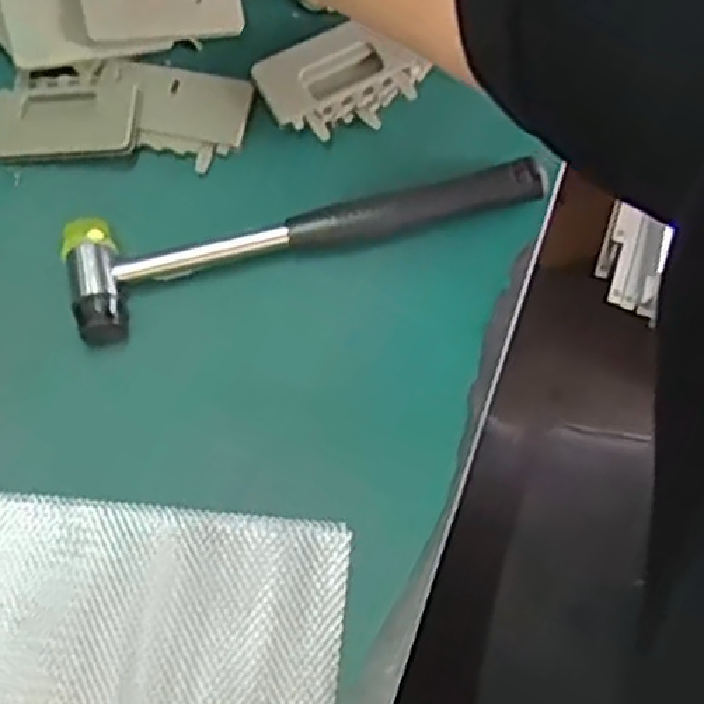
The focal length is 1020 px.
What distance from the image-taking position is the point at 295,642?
17.88 inches

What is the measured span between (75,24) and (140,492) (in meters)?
0.25

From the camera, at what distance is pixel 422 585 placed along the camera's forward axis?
1.530 feet

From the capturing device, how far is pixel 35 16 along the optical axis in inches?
21.42

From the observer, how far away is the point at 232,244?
510 millimetres

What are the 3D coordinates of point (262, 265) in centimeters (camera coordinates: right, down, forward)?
(-4.5, -4.3, 51.4)

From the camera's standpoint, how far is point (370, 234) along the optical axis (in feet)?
1.71

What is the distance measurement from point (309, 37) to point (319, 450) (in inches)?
8.88

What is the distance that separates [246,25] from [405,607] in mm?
327

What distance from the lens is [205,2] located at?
56.4 cm

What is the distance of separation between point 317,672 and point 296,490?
0.330ft

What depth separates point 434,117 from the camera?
0.54 metres

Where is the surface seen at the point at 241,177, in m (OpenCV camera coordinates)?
(-0.059, -0.093, 0.546)

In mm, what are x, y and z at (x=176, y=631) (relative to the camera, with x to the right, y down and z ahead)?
(-80, 126, 459)

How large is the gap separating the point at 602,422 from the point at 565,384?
0.216ft

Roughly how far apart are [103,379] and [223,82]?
0.18m

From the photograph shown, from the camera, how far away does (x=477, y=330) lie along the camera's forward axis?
0.52m

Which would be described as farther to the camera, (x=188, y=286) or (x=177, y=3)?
(x=177, y=3)

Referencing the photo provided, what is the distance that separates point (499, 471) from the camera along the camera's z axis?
62.1cm
